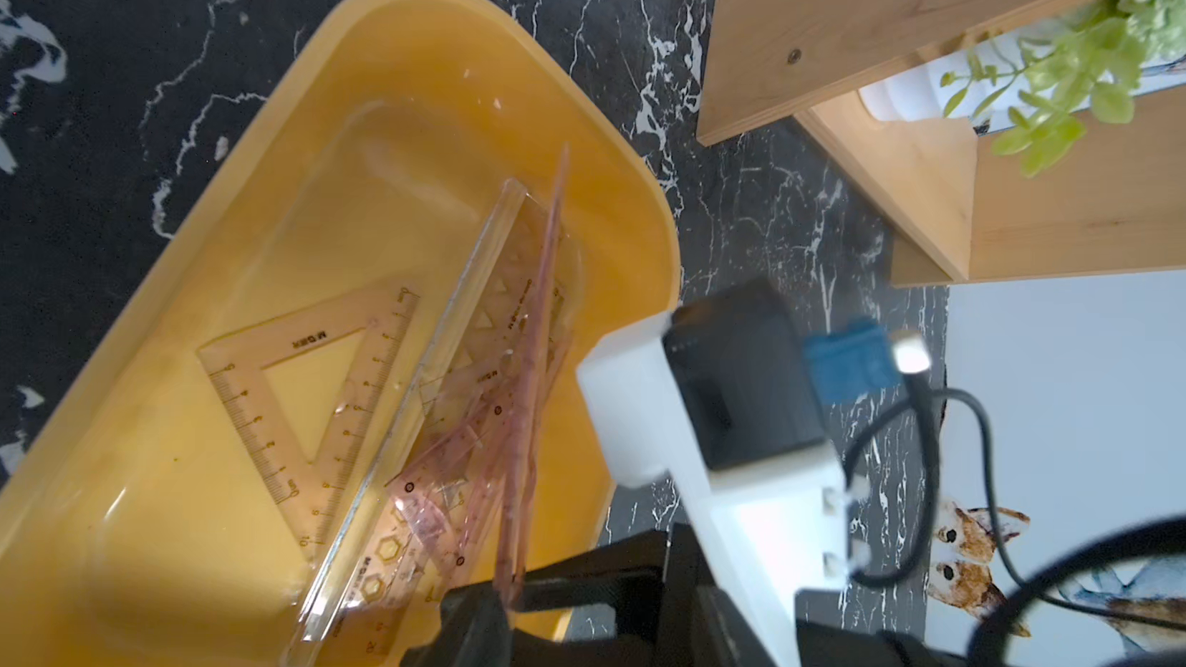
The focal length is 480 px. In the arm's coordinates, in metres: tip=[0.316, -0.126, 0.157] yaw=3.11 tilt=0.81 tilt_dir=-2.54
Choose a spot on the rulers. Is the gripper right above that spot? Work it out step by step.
Rulers: at (407, 430)
Spot straight below the gripper: (385, 466)
Error right in the picture ≈ 0.009 m
Error up in the picture ≈ 0.013 m
Picture right, in the arm's axes = (cos(yaw), sin(yaw)) = (cos(3.11), sin(3.11)) = (-1.000, 0.032)
Picture up, in the arm's axes = (-sin(yaw), cos(yaw)) = (-0.032, -1.000)
Move = error right * picture right + error up * picture up = 0.009 * (-1.000, 0.032) + 0.013 * (-0.032, -1.000) = (-0.009, -0.013) m
Goal = tip + move = (0.316, -0.126) + (-0.009, -0.013) = (0.307, -0.139) m
Distance to move = sqrt((-0.009)^2 + (-0.013)^2) = 0.016 m
Lined up (within 0.02 m)? 0.016 < 0.02, so yes
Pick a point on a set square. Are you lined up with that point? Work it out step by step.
Set square: at (311, 399)
Spot straight below the gripper: (385, 466)
Error right in the picture ≈ -0.026 m
Error up in the picture ≈ 0.028 m
Picture right, in the arm's axes = (cos(yaw), sin(yaw)) = (cos(3.11), sin(3.11)) = (-1.000, 0.032)
Picture up, in the arm's axes = (-sin(yaw), cos(yaw)) = (-0.032, -1.000)
Move = error right * picture right + error up * picture up = -0.026 * (-1.000, 0.032) + 0.028 * (-0.032, -1.000) = (0.025, -0.029) m
Goal = tip + move = (0.316, -0.126) + (0.025, -0.029) = (0.341, -0.155) m
Distance to move = sqrt(0.025^2 + (-0.029)^2) = 0.038 m
Lined up (within 0.02 m)? 0.038 >= 0.02, so no
